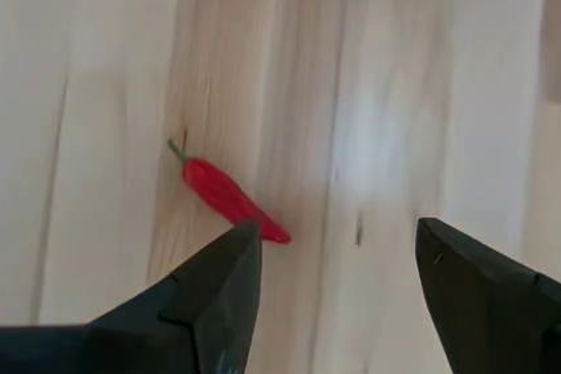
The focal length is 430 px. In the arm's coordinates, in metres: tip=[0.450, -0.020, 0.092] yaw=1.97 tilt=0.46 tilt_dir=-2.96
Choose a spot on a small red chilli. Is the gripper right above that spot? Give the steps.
Small red chilli: at (228, 195)
Spot straight below the gripper: (304, 222)
Gap right in the image ≈ -0.035 m
Gap up in the image ≈ 0.013 m
Image right, in the arm's axes = (cos(yaw), sin(yaw)) = (cos(1.97), sin(1.97)) = (-0.389, 0.921)
Image up, in the arm's axes = (-sin(yaw), cos(yaw)) = (-0.921, -0.389)
Move = gap right × image right + gap up × image up = -0.035 × (-0.389, 0.921) + 0.013 × (-0.921, -0.389) = (0.002, -0.037) m
Goal = tip + move = (0.450, -0.020) + (0.002, -0.037) = (0.452, -0.057) m
Length of the move = √(0.002² + (-0.037)²) = 0.037 m
Lined up (within 0.02 m)? 0.037 ≥ 0.02, so no
